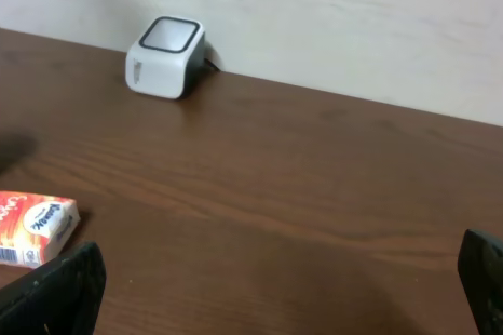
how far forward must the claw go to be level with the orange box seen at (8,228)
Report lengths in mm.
126 mm
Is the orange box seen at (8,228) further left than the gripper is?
Yes
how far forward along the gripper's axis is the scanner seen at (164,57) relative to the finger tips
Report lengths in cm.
39.5 cm
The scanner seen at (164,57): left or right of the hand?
Left
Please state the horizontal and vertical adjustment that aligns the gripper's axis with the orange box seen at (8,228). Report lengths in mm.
Left by 192 mm; down by 90 mm
